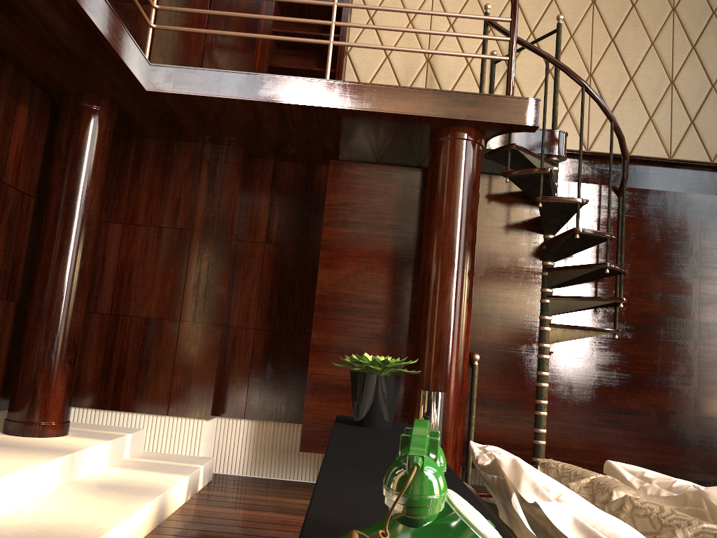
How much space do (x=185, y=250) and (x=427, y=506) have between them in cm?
386

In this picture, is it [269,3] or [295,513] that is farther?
[269,3]

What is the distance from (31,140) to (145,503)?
214 cm

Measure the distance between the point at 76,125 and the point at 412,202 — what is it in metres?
2.01

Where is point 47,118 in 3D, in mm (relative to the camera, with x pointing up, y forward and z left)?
(893, 3673, 1837)

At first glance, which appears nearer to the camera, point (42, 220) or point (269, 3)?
point (42, 220)

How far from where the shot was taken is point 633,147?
14.8 ft

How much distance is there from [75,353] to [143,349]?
1.94 feet

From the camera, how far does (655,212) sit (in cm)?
387

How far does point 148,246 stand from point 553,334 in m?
2.66

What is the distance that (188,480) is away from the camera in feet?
11.0

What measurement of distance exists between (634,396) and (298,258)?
2.32 m

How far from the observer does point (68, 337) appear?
3426mm

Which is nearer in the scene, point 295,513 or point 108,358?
point 295,513

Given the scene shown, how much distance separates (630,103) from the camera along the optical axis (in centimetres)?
456

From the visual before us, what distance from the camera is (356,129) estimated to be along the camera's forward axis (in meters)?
3.74

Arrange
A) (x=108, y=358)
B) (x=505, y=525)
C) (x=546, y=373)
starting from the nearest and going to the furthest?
(x=505, y=525) < (x=546, y=373) < (x=108, y=358)

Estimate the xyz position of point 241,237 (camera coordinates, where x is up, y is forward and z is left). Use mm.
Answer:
(225, 4391, 824)

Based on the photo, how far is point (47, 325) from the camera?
3365mm

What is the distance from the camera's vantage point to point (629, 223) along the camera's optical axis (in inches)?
152

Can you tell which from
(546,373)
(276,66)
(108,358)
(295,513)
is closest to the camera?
(295,513)

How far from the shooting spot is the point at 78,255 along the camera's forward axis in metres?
3.48

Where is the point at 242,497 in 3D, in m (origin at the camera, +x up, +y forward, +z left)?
(-1.31, 3.57, 0.67)
